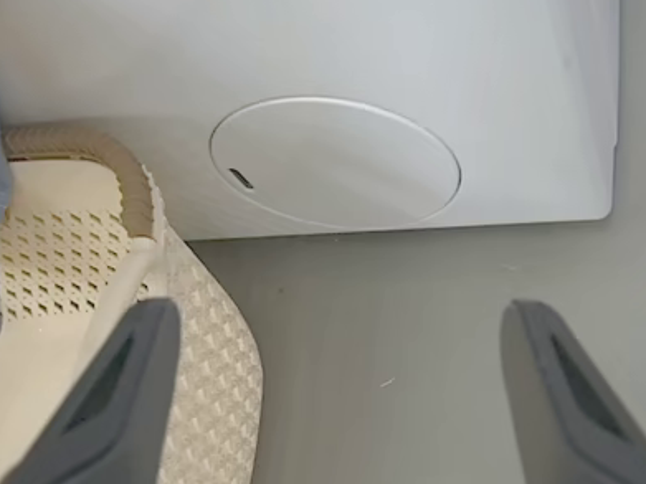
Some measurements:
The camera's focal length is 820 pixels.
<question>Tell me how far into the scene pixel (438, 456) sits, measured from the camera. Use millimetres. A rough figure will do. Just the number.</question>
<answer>361</answer>
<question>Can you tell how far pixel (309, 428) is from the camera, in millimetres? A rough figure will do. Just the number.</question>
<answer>391</answer>
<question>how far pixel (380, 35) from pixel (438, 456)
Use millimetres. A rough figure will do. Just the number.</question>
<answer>192</answer>
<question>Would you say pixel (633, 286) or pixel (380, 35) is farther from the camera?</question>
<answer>pixel (633, 286)</answer>
